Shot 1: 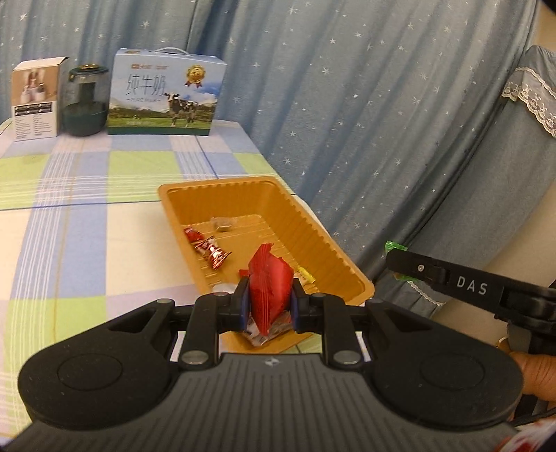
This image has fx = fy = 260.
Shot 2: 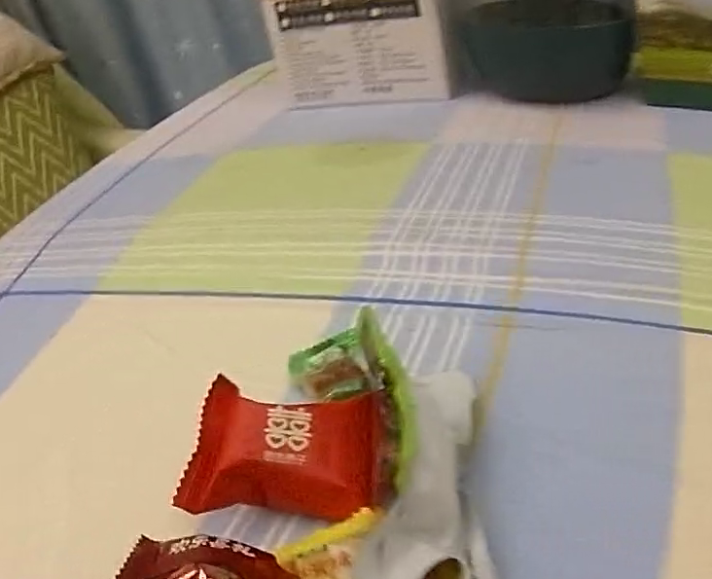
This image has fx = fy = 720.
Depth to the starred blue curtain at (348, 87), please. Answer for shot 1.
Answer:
I'd estimate 81.6 cm.
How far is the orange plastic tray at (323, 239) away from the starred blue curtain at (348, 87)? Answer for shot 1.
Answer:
It's about 69.5 cm.
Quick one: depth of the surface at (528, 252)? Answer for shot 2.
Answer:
Its depth is about 33.5 cm.
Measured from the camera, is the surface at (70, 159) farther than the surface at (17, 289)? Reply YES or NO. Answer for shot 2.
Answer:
YES
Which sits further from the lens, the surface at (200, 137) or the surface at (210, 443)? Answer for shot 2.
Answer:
The surface at (200, 137) is farther.
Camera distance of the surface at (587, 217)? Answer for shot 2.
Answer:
Close to 35.4 cm.
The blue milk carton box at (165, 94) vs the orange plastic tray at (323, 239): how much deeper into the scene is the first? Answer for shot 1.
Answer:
Depth difference is 14.8 cm.
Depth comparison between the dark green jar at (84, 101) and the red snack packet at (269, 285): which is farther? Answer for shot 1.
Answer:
The dark green jar is farther.
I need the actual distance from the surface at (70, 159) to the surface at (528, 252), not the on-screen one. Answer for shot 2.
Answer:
103.0 cm or so.
